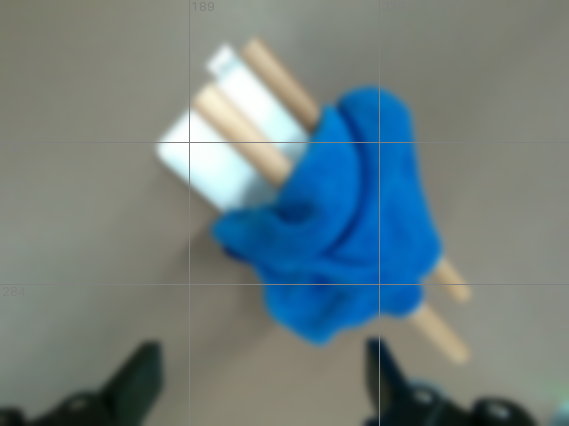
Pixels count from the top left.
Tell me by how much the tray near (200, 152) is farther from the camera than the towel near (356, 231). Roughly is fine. Depth-wise, the tray near (200, 152) exceeds the towel near (356, 231) by 10 cm.
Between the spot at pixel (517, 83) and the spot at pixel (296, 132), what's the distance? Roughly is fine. The actual distance between the spot at pixel (517, 83) and the spot at pixel (296, 132) is close to 27 cm.
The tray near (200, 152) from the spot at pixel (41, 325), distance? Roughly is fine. The tray near (200, 152) and the spot at pixel (41, 325) are 18 cm apart.
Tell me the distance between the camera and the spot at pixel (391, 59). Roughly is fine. From where the picture was taken, the spot at pixel (391, 59) is about 32 cm away.
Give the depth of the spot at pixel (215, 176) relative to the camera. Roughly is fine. Seen from the camera, the spot at pixel (215, 176) lies at a depth of 28 cm.
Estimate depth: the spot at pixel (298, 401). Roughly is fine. Relative to the camera, the spot at pixel (298, 401) sits at a depth of 35 cm.
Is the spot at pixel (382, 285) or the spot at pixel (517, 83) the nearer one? Weighing the spot at pixel (382, 285) against the spot at pixel (517, 83) for camera distance, the nearer is the spot at pixel (382, 285).
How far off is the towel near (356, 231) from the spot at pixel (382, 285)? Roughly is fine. The estimated distance from the towel near (356, 231) to the spot at pixel (382, 285) is 4 cm.
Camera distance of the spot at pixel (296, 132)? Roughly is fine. From the lens, the spot at pixel (296, 132) is about 30 cm away.
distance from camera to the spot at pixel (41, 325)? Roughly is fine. The spot at pixel (41, 325) lies at roughly 26 cm from the camera.
